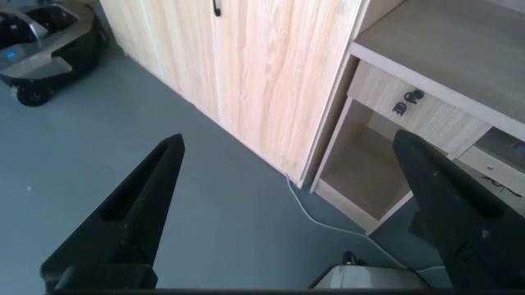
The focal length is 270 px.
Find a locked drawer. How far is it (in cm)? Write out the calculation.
Pixel: (449, 128)
Edges: (354, 79), (473, 142)
Span in pixels = sqrt((473 - 354)^2 + (142 - 79)^2) = 135 px
True span: about 28.6 cm
Distance from the camera = focal length * true span / span in pixels = 270 * 28.6 / 135 = 57.2 cm
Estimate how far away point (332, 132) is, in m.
0.905
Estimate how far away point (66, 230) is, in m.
1.019
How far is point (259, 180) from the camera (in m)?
1.194
